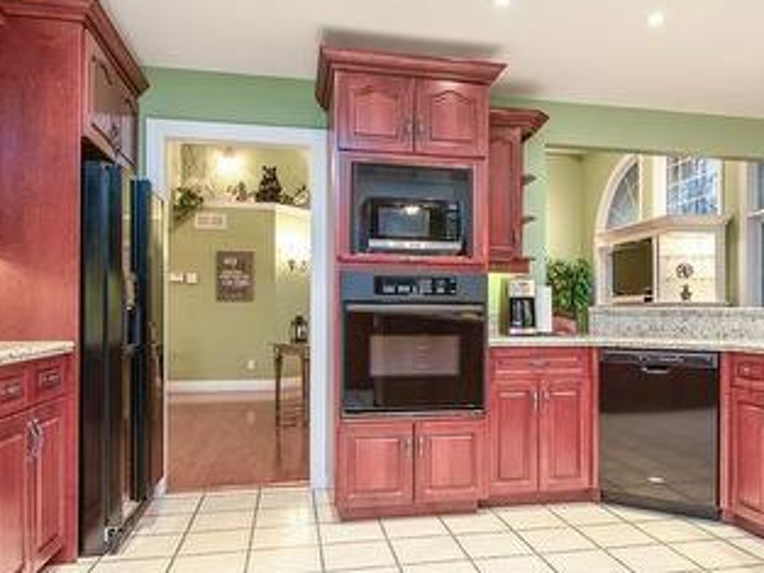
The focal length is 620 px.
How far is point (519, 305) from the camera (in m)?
3.78
